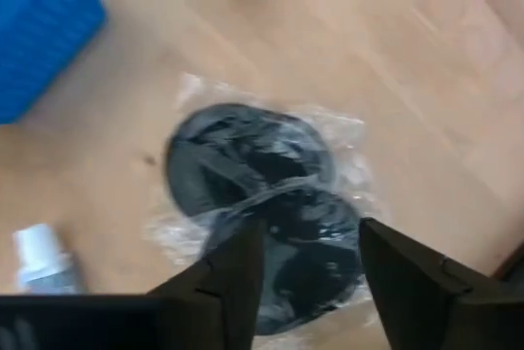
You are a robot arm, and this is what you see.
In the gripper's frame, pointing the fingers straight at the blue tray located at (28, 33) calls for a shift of 12.8 centimetres left and 6.7 centimetres up.
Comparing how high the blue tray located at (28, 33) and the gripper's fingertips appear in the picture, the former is higher.
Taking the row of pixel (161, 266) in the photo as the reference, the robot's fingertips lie above it.
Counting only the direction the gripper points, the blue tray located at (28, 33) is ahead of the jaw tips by 6.2 centimetres.
